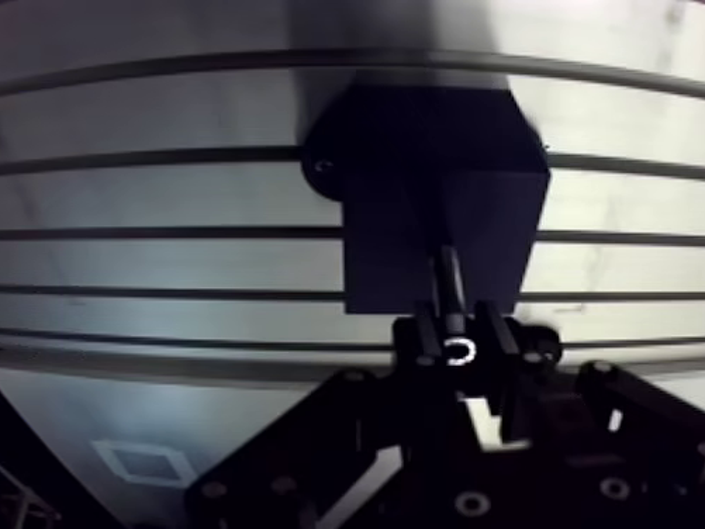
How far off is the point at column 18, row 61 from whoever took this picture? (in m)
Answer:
0.217 m.
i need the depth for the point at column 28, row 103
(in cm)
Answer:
23.3 cm.
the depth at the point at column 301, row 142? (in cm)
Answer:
25.3 cm.
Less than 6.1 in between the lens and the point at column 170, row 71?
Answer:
No.
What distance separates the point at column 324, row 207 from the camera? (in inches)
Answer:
11.0 in.
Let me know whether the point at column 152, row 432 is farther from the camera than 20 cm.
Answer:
Yes.
